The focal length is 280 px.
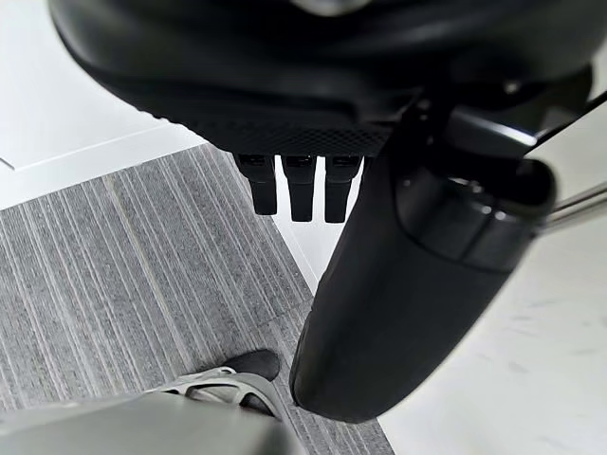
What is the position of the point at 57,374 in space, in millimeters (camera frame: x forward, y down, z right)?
(482, 232, -449)

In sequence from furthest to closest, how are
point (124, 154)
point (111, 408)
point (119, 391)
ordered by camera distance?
point (124, 154) → point (119, 391) → point (111, 408)

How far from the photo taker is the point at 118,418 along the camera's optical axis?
15.1 cm

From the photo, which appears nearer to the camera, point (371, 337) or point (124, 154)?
point (371, 337)

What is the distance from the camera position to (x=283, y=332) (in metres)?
0.573

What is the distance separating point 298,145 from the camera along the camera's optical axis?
71mm

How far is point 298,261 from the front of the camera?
598mm

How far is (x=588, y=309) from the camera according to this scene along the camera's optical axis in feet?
0.417

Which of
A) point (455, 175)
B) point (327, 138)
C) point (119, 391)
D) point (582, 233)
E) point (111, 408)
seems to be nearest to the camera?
point (455, 175)

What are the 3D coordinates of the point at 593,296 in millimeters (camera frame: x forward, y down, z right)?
(123, 24, 121)

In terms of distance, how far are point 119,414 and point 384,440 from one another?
557 millimetres

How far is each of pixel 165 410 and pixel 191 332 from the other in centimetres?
40.8

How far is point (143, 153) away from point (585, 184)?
682 millimetres

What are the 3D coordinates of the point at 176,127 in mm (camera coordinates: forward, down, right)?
(565, -226, -279)

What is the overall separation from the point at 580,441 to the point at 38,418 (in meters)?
0.306

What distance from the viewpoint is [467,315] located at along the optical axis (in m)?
0.049

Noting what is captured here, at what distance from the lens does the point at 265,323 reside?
57.1 cm

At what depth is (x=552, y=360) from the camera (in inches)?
6.09

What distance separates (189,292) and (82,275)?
193mm

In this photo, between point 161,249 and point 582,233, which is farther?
point 161,249

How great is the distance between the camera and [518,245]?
40 mm

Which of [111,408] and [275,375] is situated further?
[275,375]

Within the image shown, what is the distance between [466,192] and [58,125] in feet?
2.025
